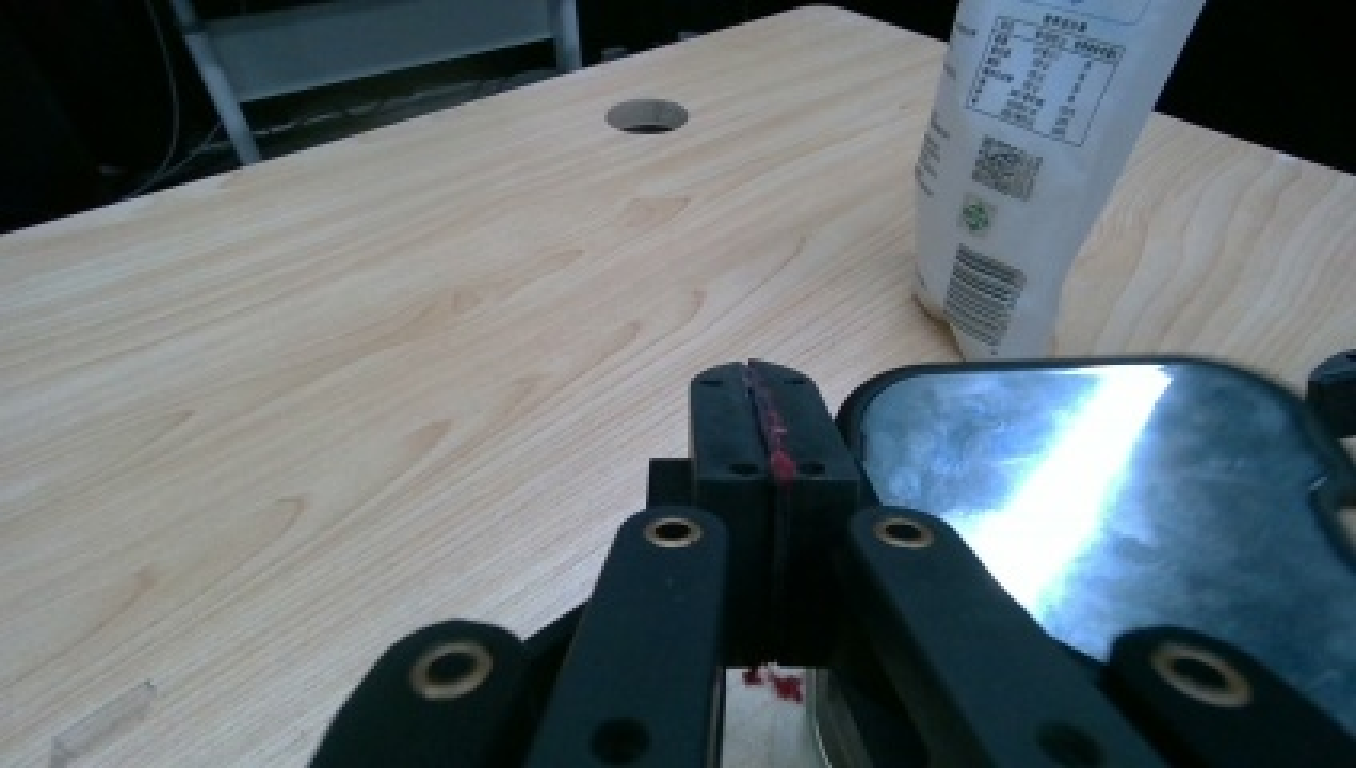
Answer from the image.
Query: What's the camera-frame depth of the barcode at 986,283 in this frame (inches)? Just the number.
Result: 9
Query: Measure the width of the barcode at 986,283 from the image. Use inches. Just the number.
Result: 1
